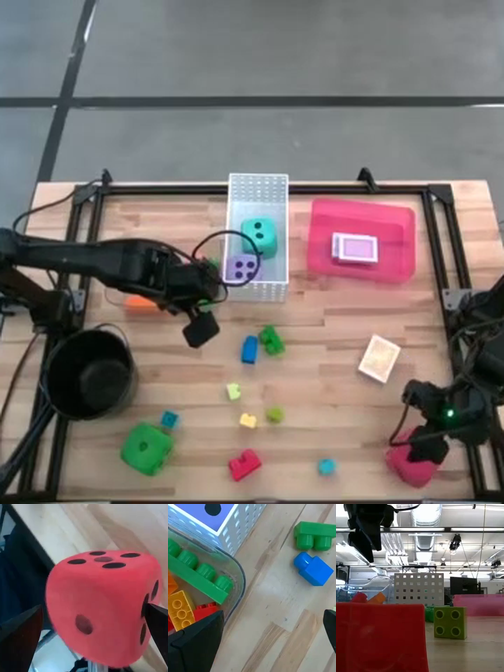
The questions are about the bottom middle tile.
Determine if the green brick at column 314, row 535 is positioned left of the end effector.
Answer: No
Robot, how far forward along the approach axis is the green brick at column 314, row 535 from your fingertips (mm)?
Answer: About 158 mm
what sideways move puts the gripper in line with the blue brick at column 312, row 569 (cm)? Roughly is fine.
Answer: Right by 7 cm
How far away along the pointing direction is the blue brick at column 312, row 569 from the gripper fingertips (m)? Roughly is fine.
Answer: About 0.14 m
